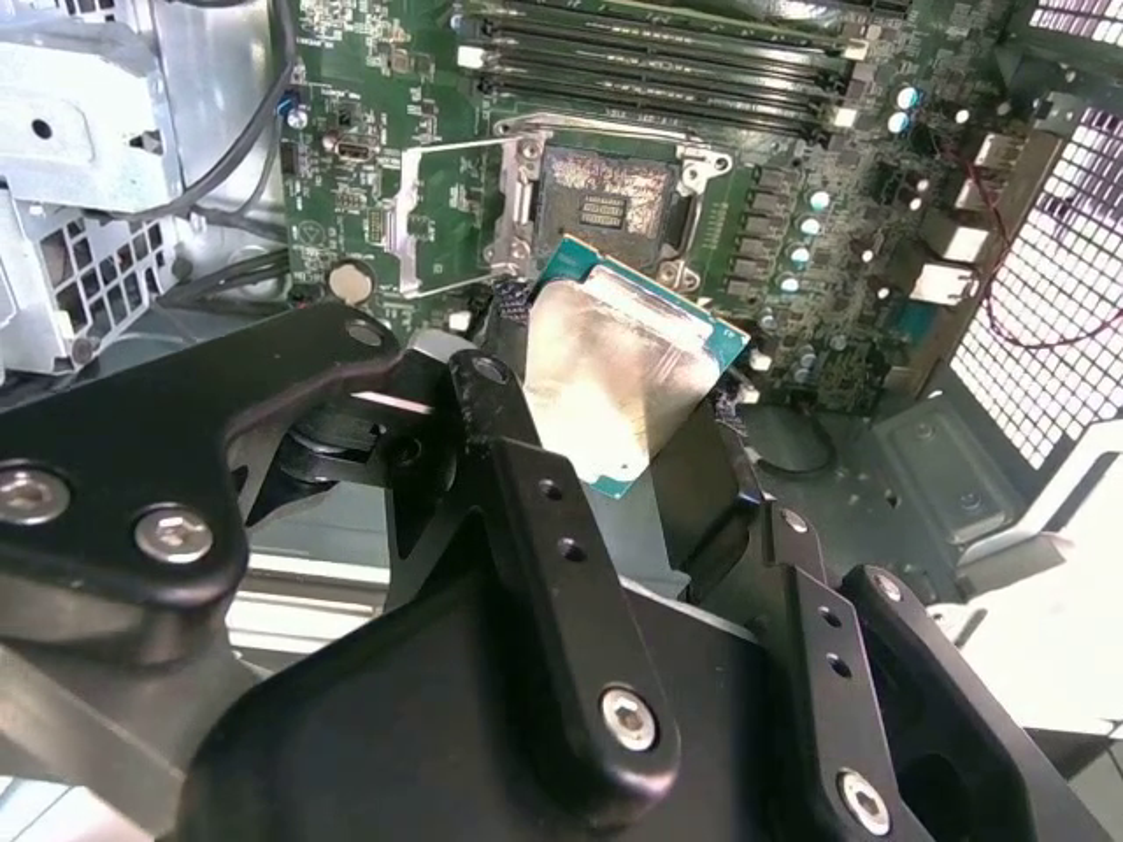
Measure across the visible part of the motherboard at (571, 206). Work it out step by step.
Physical span ≈ 30.3 cm
Endpoints: (286, 206), (983, 206)
Span in the image = 983 − 286 = 697 px
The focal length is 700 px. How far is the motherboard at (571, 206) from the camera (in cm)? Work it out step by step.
Distance = focal length × physical span / span in the image = 700 × 30.3 / 697 = 30.4 cm
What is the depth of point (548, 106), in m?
0.286
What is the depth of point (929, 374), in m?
0.323
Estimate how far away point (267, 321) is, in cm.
9.5
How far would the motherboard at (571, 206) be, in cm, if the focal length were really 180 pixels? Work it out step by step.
Distance = focal length × physical span / span in the image = 180 × 30.3 / 697 = 7.8 cm
